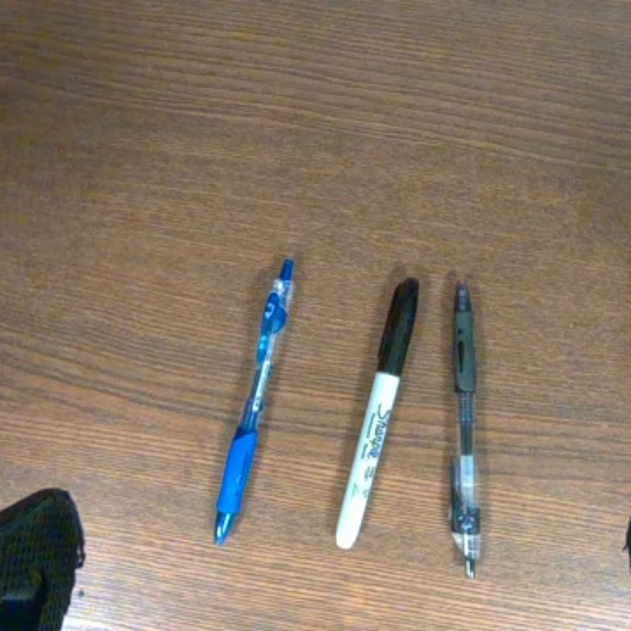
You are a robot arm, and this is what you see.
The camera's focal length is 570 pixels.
From the camera's view, which way should the gripper move to get away from the blue pen at (x=241, y=458): right or left? Return JSON.

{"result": "right"}

If you spun the picture half a turn, which of the blue pen at (x=241, y=458) or the Sharpie marker at (x=404, y=305) would sit higher in the frame? Return JSON.

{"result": "the blue pen"}

Suppose a coordinate system puts the Sharpie marker at (x=404, y=305) at a lower x than the blue pen at (x=241, y=458). Toward which image side, left or right, does x increase? Return JSON.

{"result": "left"}

